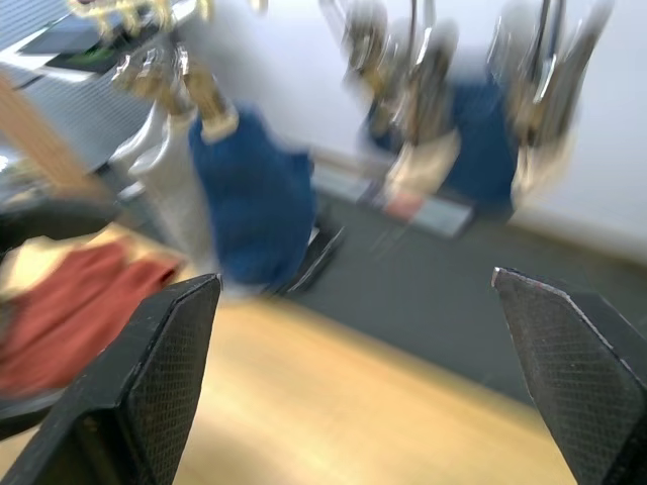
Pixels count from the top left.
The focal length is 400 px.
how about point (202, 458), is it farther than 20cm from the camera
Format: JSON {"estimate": true}
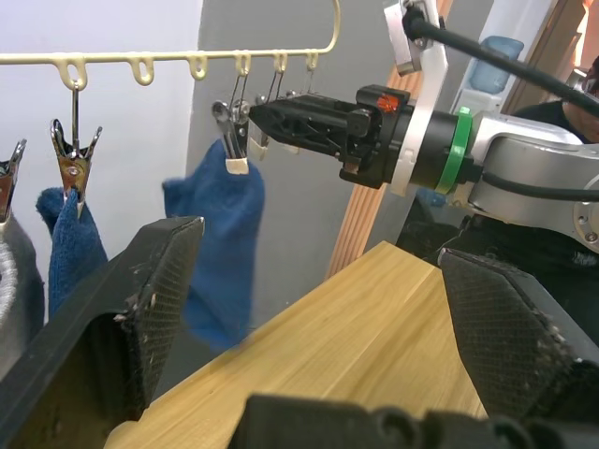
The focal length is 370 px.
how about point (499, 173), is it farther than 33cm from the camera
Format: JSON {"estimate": false}
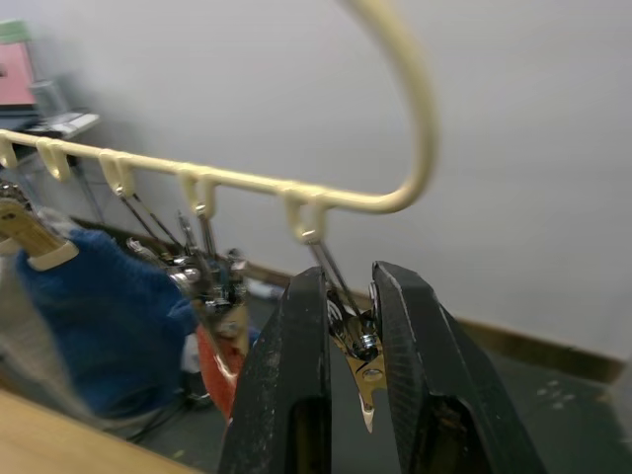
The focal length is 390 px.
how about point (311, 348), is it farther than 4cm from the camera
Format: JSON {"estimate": true}
